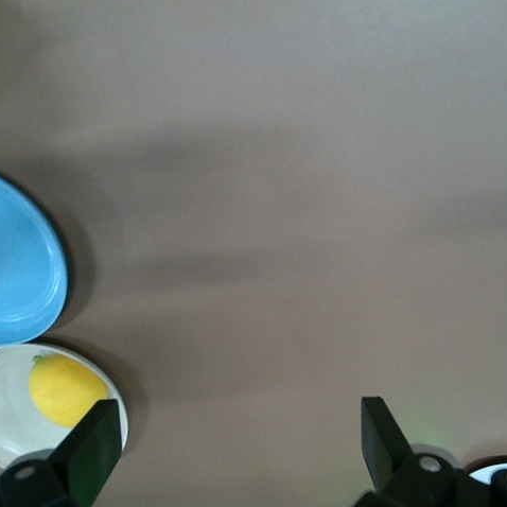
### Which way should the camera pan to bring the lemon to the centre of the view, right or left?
left

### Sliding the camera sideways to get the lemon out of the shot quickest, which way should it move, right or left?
right

